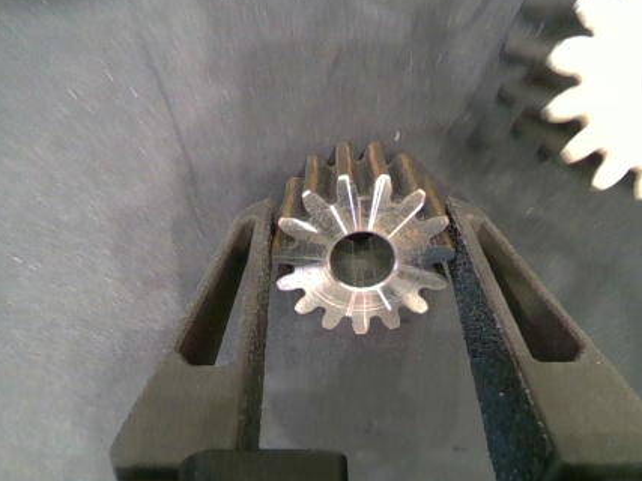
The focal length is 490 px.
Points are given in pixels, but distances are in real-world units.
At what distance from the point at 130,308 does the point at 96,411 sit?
1.86 inches

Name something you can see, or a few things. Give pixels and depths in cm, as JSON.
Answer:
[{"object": "larger gear", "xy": [620, 110], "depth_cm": 9.1}, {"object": "smaller gear", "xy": [408, 274], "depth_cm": 11.0}]

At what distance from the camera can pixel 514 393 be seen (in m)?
0.076

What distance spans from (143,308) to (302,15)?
0.097 meters

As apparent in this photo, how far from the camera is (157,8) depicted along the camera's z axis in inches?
4.51

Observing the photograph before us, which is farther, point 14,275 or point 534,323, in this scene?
point 14,275

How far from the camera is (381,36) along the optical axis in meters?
0.116

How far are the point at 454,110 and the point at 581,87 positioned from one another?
0.113ft

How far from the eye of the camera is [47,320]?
0.154 m

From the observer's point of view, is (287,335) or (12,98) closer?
(12,98)

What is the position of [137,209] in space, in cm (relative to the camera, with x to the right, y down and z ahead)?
(-5.2, -0.9, 13.7)

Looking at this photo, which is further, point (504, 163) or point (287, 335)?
point (287, 335)

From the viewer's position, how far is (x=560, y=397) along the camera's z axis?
7.0cm

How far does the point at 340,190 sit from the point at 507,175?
50 millimetres

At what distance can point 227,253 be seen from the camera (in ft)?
0.331

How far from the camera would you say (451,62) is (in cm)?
11.7

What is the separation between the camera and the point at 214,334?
89 millimetres

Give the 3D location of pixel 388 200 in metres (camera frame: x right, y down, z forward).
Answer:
(0.014, -0.008, 0.105)
